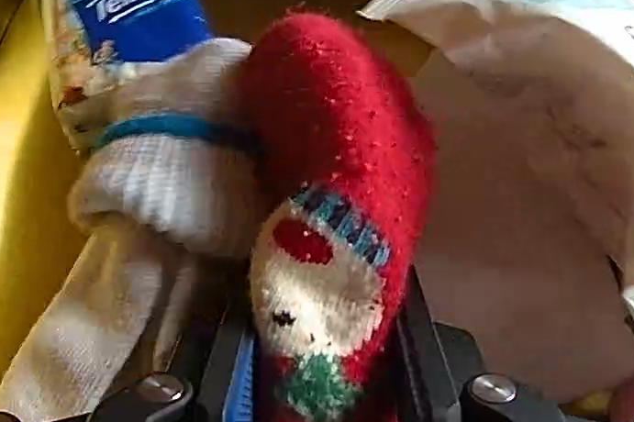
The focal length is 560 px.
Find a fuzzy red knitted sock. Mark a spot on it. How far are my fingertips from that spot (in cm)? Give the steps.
Where the fingertips would meet: pixel (323, 276), depth ≈ 13.1 cm
Fuzzy red knitted sock: pixel (345, 133), depth ≈ 10.4 cm
Ahead = object depth - fingertip depth = 10.4 - 13.1 = -2.7 cm
Right of the fingertips ≈ 0.4 cm
Down from the fingertips ≈ -3.4 cm
Distance = √(ahead² + right² + down²) = √((-2.7)² + 0.4² + (-3.4)²) = 4.4 cm
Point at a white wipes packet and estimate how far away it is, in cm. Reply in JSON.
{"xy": [625, 125], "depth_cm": 11.5}
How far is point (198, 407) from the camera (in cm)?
7.3
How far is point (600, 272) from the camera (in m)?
0.120
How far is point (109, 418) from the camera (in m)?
0.067
